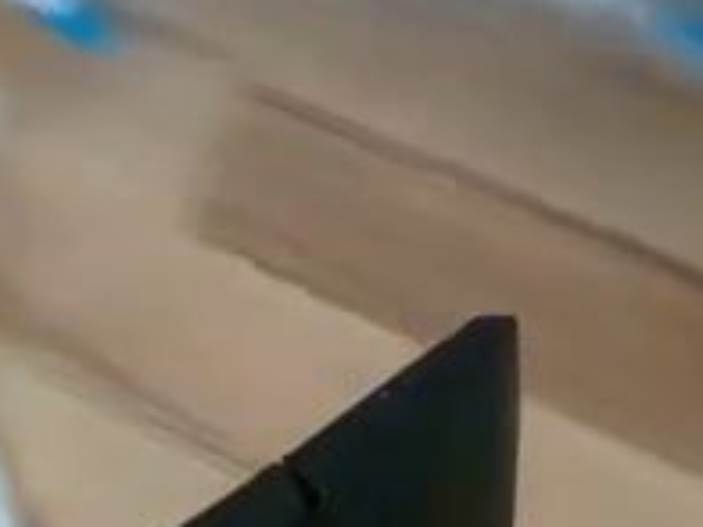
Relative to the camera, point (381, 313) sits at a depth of 26.0 centimeters.
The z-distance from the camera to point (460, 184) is 24.3 centimeters.
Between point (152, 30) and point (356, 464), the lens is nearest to point (356, 464).
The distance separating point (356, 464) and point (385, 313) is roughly 18.4 centimeters.
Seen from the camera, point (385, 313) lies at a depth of 25.9 centimeters.
